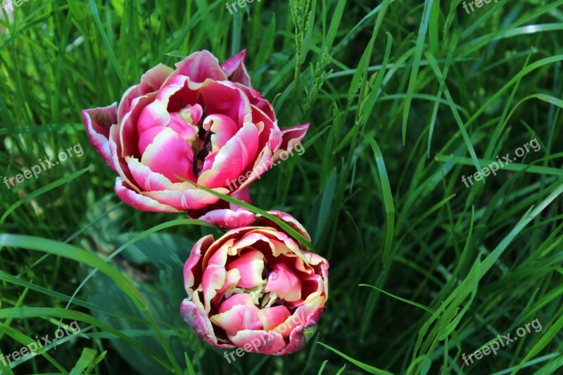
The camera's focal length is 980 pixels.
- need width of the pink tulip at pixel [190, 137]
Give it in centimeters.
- about 8.6 cm
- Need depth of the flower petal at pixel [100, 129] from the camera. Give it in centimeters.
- about 40.4 cm
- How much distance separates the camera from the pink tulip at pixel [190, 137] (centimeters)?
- about 39.7 cm
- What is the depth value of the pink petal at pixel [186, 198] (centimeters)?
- about 37.3 cm
